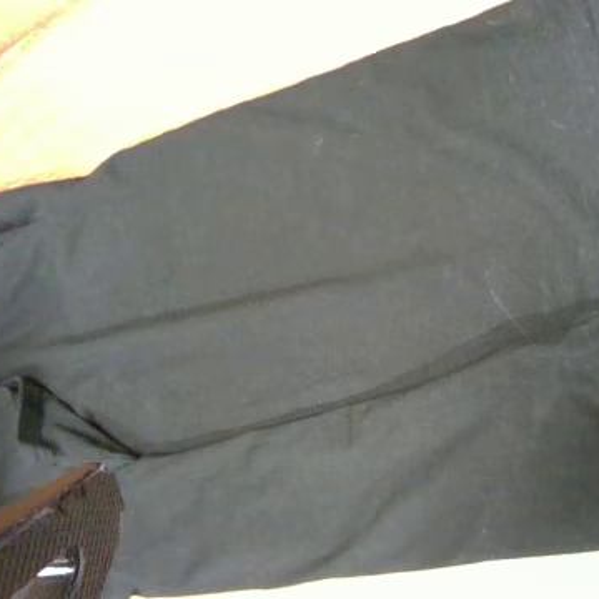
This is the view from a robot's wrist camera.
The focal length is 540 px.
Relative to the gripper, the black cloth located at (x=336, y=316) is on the left.
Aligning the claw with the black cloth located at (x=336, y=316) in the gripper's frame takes 2.6 cm left and 10.0 cm down.
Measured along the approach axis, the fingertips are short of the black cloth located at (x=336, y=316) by 26.9 cm.
